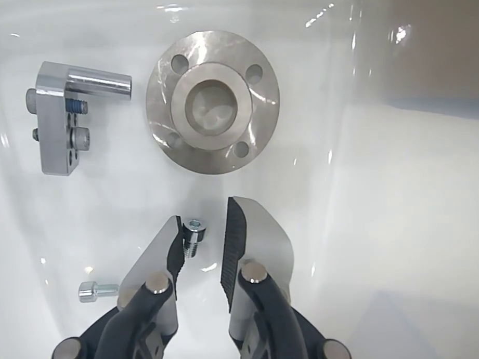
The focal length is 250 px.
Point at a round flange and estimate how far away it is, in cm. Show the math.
Position in the image: (211, 92)
Opposite edges: (212, 30), (212, 173)
Apparent size = 173 - 30 = 143 px
Actual size ≈ 6.3 cm
Distance from the camera = focal length * actual size / apparent size = 250 * 6.3 / 143 = 11.0 cm
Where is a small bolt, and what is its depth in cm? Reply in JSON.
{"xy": [193, 228], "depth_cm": 12.8}
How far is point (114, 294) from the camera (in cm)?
16.2
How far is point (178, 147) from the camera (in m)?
0.120
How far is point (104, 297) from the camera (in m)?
0.168
